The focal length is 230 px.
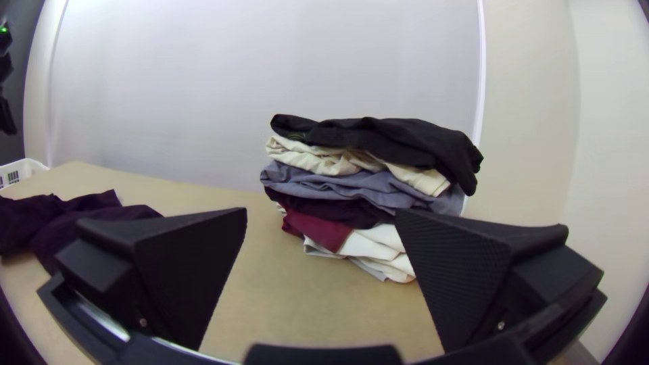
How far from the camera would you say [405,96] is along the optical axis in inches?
24.76

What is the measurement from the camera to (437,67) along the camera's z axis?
2.023 feet

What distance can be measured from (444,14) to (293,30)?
19.24 inches

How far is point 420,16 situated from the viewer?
0.578m

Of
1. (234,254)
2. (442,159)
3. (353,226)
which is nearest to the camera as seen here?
(234,254)

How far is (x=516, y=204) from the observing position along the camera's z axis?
0.522 metres

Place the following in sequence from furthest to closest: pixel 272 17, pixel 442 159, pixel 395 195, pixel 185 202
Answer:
pixel 272 17 → pixel 185 202 → pixel 395 195 → pixel 442 159

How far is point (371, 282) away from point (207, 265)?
0.265 metres

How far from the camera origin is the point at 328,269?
0.978 feet

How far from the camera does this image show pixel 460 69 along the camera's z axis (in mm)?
623

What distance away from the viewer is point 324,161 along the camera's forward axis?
0.330 metres

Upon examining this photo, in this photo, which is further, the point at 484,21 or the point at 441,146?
the point at 484,21

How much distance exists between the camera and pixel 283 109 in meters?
0.613

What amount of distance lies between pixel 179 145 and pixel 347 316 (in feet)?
2.112

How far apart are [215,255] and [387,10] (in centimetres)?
71.5

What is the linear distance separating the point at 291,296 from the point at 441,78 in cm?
68.9

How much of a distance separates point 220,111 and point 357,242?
51.3 cm

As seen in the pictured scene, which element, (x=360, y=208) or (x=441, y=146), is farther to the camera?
(x=360, y=208)

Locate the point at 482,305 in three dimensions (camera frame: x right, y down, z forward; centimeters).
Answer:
(4.3, 4.2, 4.2)

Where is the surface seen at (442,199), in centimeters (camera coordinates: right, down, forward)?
(14.0, 5.3, 24.9)

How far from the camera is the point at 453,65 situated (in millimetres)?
618

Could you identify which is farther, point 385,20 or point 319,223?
point 385,20

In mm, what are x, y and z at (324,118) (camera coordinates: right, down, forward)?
(-1, -99, 625)
